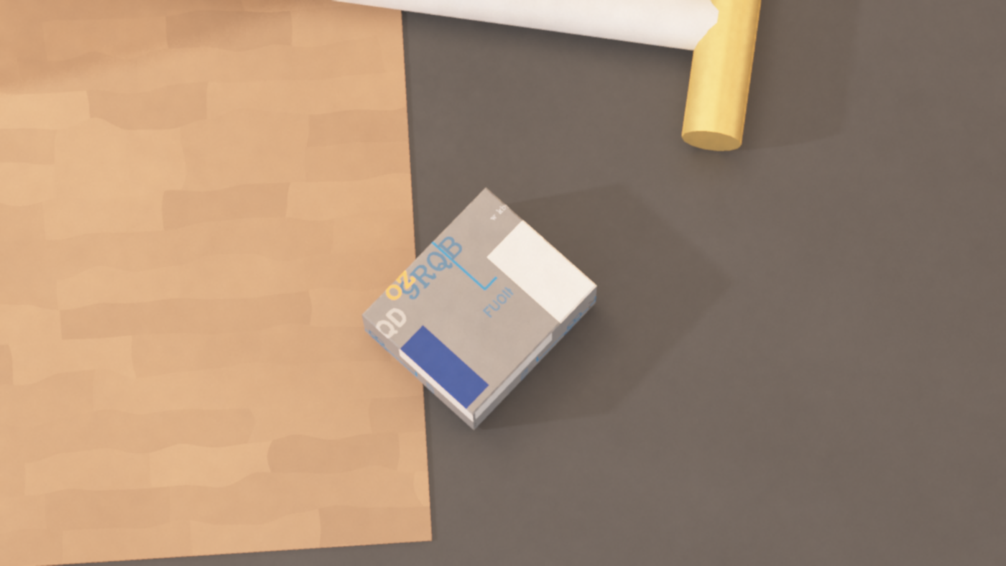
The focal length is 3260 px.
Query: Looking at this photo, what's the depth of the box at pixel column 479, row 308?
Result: ~4.7 ft
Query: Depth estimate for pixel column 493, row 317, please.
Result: ~4.7 ft
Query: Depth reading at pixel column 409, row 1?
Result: ~4.9 ft
